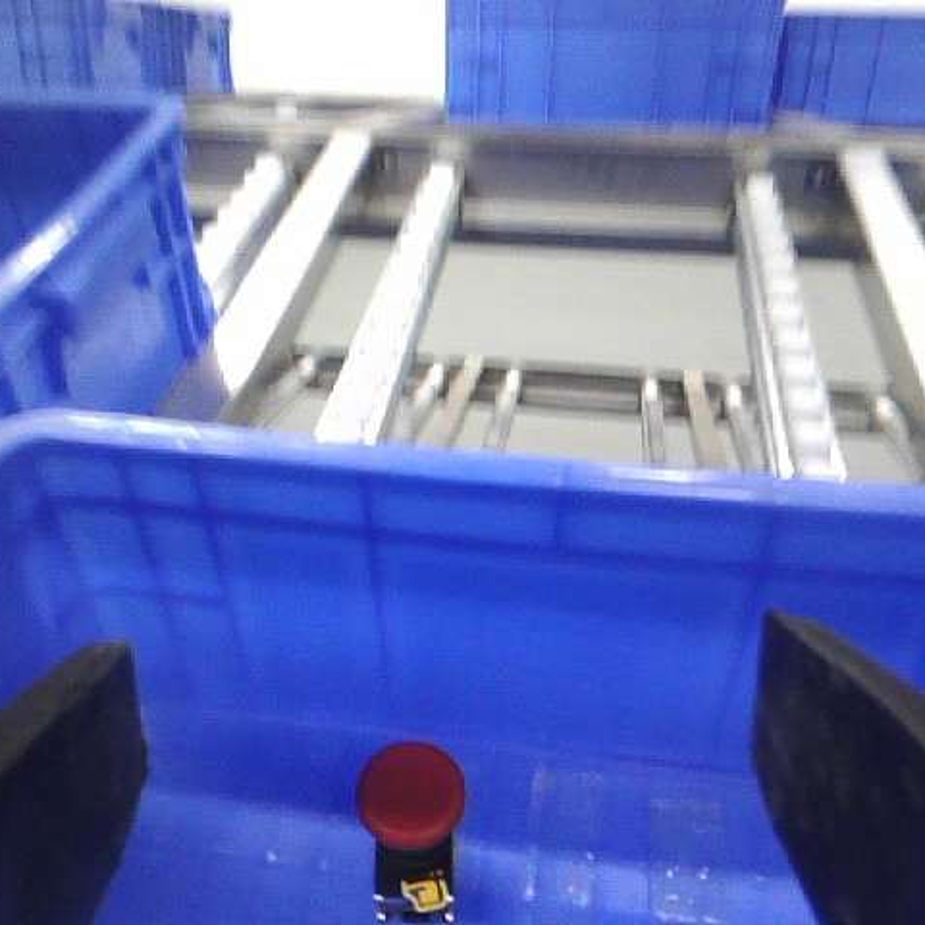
the dark red button @ (409,789) physical width:
38 millimetres
